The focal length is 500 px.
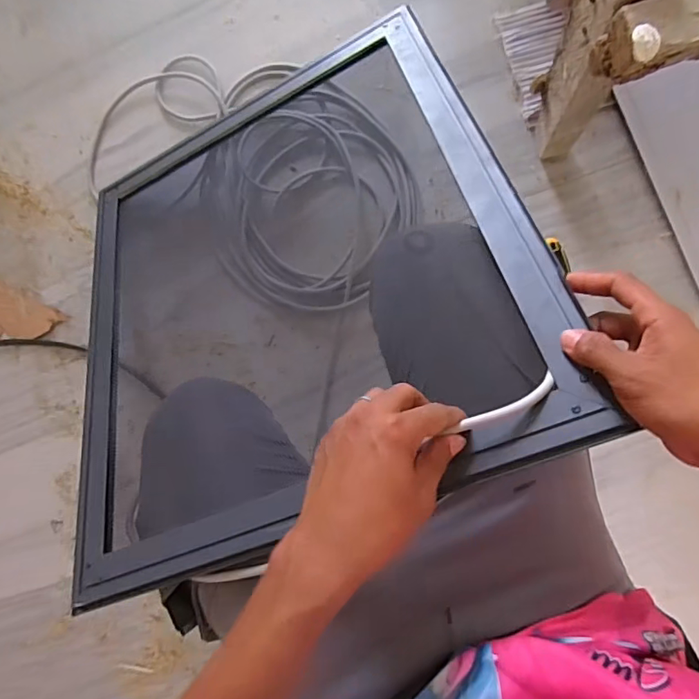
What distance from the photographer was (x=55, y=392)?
775mm

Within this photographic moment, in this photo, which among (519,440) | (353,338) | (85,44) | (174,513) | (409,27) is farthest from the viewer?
(85,44)

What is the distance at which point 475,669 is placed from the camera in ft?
1.15

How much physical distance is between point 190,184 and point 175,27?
10.60 inches

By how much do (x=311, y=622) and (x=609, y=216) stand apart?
705 mm

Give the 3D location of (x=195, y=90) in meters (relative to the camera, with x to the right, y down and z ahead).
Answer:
(-0.234, -0.394, 0.768)

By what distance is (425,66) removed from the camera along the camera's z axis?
55.6cm

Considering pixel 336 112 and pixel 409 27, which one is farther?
pixel 336 112

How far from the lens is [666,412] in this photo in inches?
11.72

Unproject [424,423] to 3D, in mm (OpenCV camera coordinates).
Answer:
(46, 45, 311)

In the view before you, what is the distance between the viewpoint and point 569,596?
1.353ft

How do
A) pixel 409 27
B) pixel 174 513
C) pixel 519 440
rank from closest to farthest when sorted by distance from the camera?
1. pixel 519 440
2. pixel 174 513
3. pixel 409 27

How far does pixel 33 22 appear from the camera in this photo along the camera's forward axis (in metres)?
0.81

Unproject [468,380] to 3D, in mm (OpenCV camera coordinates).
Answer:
(99, 25, 420)

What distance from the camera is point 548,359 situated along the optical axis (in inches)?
14.18

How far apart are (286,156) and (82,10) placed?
416 mm

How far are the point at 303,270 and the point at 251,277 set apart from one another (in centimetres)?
7.7

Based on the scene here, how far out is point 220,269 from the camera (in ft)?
2.42

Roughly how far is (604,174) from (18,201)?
2.934ft

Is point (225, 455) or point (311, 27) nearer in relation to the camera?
point (225, 455)

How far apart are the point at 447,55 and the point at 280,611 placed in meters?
0.79

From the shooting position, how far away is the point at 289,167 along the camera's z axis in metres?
0.76
